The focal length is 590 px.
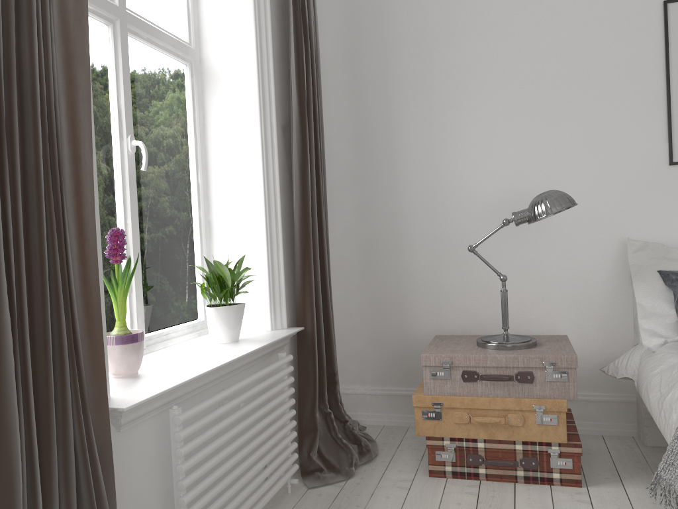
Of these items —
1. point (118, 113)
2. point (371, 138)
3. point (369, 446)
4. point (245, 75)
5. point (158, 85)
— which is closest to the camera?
point (118, 113)

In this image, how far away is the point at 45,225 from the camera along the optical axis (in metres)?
1.28

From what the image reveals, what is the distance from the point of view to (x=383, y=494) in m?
2.47

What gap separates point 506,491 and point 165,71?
7.49 feet

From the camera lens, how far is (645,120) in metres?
2.95

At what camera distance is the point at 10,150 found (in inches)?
48.2

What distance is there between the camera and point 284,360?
8.03 ft

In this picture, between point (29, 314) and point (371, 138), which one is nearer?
point (29, 314)

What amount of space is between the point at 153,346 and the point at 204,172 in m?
0.87

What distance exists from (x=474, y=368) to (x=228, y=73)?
67.9 inches

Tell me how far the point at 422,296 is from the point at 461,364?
0.80m

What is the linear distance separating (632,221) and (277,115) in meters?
1.86

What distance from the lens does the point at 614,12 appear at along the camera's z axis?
297 cm

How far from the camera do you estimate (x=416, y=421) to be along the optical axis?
2624mm

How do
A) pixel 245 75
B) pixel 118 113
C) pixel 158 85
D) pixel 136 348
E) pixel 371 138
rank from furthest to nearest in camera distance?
pixel 371 138
pixel 245 75
pixel 158 85
pixel 118 113
pixel 136 348

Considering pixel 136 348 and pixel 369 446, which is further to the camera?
pixel 369 446

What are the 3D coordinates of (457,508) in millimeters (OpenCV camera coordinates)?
(466, 998, 2313)

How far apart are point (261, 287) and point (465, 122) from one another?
57.3 inches

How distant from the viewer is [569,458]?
8.03 ft

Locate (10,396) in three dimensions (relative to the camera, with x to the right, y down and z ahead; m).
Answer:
(-0.64, 0.28, 1.15)

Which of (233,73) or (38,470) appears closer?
(38,470)

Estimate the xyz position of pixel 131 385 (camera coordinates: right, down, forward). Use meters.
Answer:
(-0.61, 0.39, 1.74)

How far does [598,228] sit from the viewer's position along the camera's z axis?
9.95 ft
